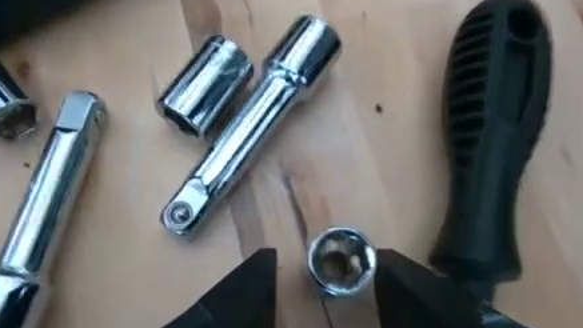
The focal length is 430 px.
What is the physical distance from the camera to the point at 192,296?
0.110 meters

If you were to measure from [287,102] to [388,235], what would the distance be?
0.046 metres

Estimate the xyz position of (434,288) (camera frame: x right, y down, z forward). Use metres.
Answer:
(0.027, 0.024, 0.080)

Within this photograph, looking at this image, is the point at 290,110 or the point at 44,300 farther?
the point at 290,110

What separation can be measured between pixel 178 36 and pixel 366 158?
0.069 metres

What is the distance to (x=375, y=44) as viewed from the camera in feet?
0.462

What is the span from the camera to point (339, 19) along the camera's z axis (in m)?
0.143

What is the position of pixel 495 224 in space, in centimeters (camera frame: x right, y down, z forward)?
(5.0, 1.5, 10.5)

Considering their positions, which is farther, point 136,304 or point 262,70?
point 262,70

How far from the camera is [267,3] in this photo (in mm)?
143

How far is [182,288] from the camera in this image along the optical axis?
0.110 meters

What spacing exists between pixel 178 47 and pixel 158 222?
55 millimetres

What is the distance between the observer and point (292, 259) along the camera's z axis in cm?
11.5

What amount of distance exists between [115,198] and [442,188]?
92 mm

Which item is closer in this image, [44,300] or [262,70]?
[44,300]

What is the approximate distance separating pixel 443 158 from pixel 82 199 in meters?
0.104

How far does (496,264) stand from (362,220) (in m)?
0.036

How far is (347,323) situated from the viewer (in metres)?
0.110

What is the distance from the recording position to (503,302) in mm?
115

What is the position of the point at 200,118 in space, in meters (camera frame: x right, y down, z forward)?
(-0.024, -0.012, 0.114)

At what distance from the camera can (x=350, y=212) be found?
121 mm
